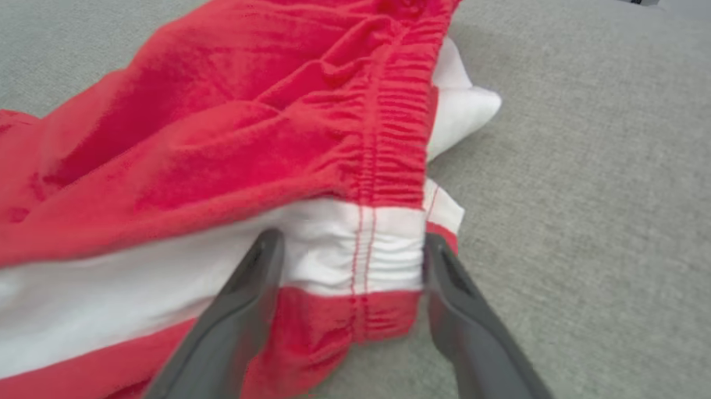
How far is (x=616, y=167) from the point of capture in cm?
14.3

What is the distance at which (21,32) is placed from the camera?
264 millimetres

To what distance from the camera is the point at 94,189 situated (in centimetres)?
10.8

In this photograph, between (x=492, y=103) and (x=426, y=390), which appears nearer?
(x=426, y=390)

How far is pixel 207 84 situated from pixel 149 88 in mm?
17

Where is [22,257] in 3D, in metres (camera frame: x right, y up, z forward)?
(-0.088, -0.015, 0.097)

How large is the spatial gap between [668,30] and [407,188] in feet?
0.73

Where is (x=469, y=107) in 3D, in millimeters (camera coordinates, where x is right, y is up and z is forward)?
(39, 32, 132)

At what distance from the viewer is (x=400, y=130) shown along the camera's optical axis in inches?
4.03

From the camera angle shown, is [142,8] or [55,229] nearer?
[55,229]

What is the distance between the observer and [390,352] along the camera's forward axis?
0.11 m

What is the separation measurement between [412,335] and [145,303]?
0.248 feet

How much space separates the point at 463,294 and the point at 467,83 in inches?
4.75

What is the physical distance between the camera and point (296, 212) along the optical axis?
0.323ft

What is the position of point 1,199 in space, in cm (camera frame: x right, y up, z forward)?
(-12.1, 0.0, 12.6)

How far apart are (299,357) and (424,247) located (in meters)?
0.04

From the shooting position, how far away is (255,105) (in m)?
0.11

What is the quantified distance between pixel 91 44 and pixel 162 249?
21.0cm

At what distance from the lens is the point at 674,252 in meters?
0.12

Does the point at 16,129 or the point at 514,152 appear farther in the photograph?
the point at 16,129

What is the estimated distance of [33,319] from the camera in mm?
102

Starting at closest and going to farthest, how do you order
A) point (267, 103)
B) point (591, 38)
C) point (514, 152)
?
1. point (267, 103)
2. point (514, 152)
3. point (591, 38)

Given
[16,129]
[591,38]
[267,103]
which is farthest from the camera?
[591,38]
